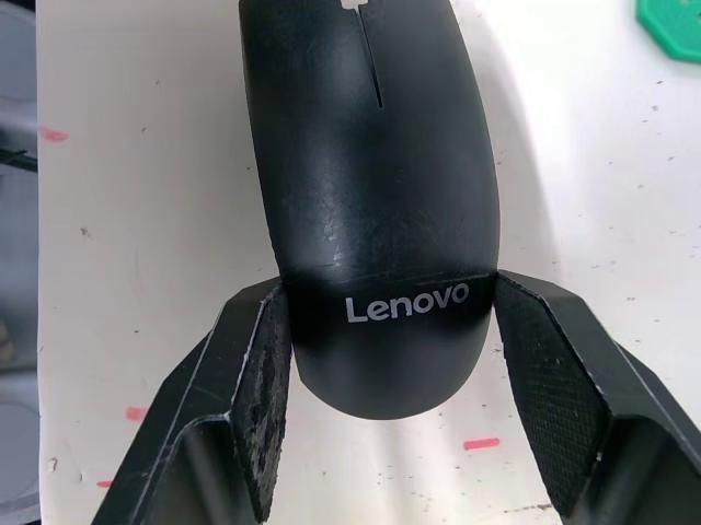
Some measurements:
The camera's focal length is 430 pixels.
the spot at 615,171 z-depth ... 0.146 metres
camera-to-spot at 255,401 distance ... 0.065 metres
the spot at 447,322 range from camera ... 0.089 metres
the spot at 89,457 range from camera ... 0.132 metres
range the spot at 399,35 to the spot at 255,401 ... 0.079 metres
